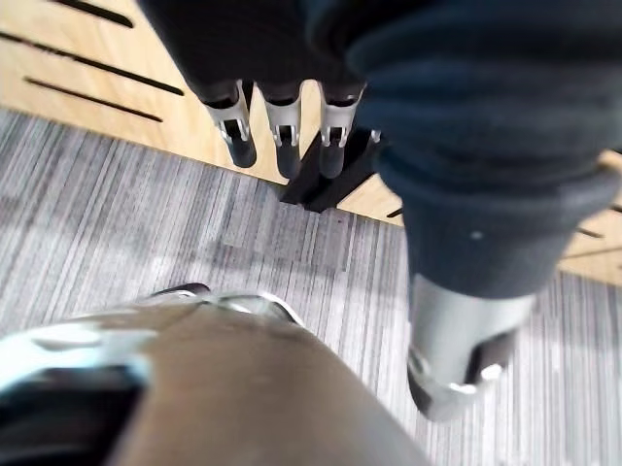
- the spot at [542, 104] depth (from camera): 38 mm
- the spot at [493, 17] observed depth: 35 mm
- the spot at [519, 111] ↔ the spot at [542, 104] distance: 3 mm
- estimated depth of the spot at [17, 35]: 129 mm
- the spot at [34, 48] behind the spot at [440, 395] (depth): 53 mm
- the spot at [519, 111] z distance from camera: 38 mm
